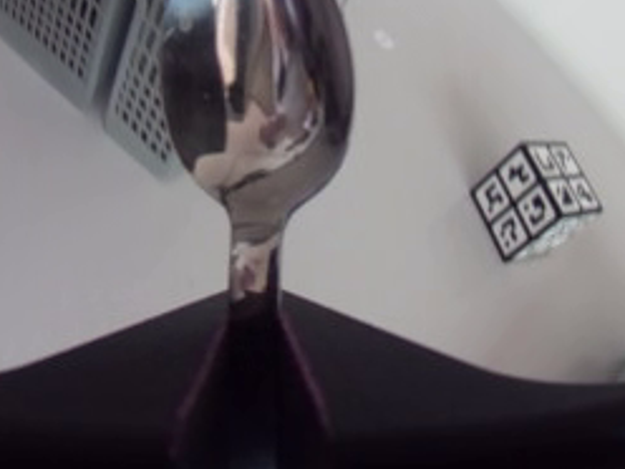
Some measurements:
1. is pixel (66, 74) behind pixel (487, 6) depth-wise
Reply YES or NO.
NO
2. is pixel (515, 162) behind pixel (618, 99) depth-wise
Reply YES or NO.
NO
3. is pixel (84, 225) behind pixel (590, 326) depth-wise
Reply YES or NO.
NO
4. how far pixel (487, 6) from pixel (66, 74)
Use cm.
roughly 51.8 cm
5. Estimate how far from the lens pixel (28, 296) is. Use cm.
roughly 23.2 cm
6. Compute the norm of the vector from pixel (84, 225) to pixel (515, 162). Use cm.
roughly 27.5 cm
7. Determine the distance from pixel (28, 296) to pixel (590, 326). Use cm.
roughly 38.1 cm
